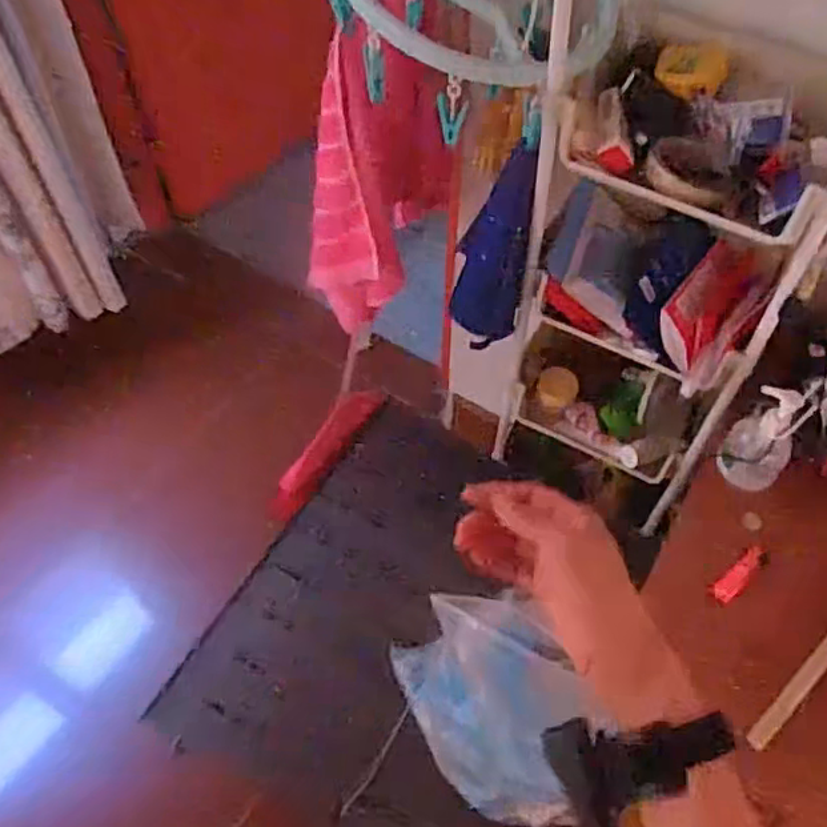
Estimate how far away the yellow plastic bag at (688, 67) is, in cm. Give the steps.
Edge pixels: (654, 70), (730, 70)
Real span ≈ 7.9 cm
Span in the image = 730 − 654 = 76 px
Focal length ≈ 780 px
Depth = focal length × real span ÷ span in the image = 780 × 7.9 ÷ 76 = 81.1 cm
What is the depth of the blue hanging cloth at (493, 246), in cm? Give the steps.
Edge pixels: (518, 146), (483, 347)
Real span ≈ 24.8 cm
Span in the image = √((518 − 483)² + (347 − 146)²) = 204 px
Depth = focal length × real span ÷ span in the image = 780 × 24.8 ÷ 204 = 94.8 cm
